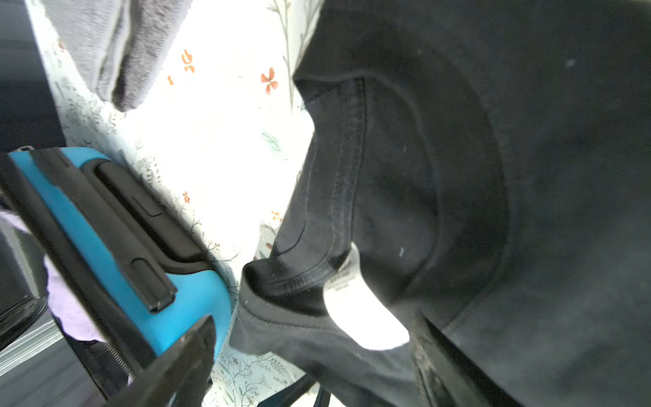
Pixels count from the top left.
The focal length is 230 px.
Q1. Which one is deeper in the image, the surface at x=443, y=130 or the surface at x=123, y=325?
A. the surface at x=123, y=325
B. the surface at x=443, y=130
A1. A.

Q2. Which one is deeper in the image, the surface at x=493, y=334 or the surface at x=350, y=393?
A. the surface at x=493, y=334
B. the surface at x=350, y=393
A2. B.

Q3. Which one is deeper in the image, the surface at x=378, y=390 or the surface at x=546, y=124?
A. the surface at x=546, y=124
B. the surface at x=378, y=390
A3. B.

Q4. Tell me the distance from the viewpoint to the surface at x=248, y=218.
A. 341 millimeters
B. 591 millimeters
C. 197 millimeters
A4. C.

